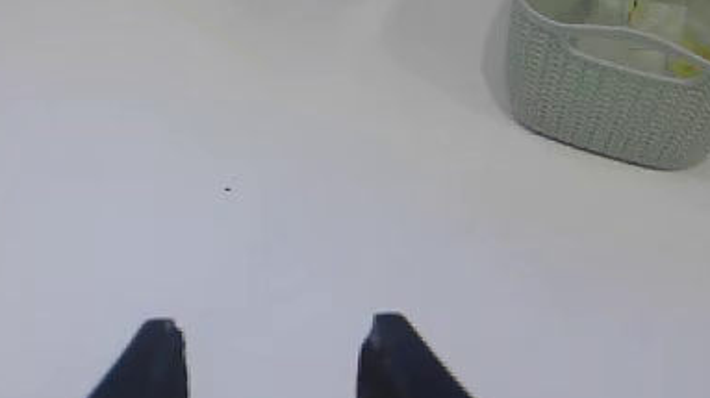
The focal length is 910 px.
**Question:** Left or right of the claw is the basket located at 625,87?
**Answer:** Right

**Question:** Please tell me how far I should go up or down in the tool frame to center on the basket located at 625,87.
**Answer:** Down: 10.5 cm

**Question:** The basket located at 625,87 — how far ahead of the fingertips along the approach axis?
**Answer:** 37.8 cm

